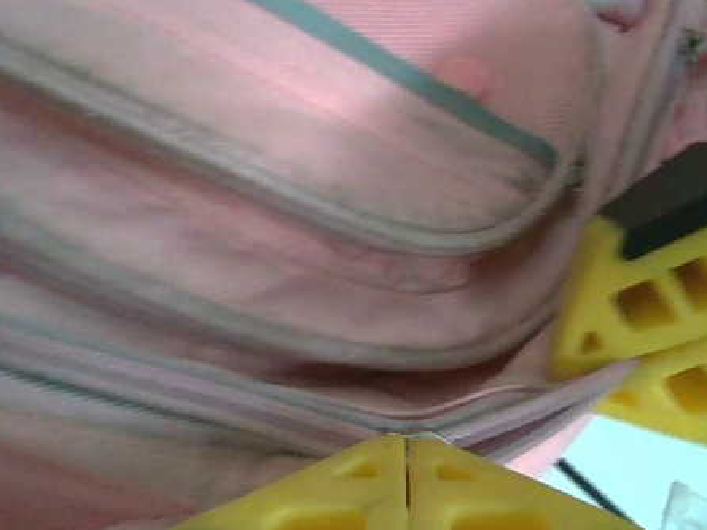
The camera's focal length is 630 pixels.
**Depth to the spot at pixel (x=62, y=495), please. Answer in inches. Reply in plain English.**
The spot at pixel (x=62, y=495) sits 5.0 inches from the camera.

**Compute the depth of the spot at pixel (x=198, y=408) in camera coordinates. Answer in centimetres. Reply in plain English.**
The estimated depth of the spot at pixel (x=198, y=408) from the camera is 12.8 centimetres.

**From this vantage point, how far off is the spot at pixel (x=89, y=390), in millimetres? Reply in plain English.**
The range from the camera to the spot at pixel (x=89, y=390) is 127 millimetres.

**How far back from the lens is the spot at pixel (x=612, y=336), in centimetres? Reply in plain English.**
The spot at pixel (x=612, y=336) is at a depth of 12.8 centimetres.

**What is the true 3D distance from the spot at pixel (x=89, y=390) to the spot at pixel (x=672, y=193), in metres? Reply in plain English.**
The 3D distance between the spot at pixel (x=89, y=390) and the spot at pixel (x=672, y=193) comes to 0.122 metres.

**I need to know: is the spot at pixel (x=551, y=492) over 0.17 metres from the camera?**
no

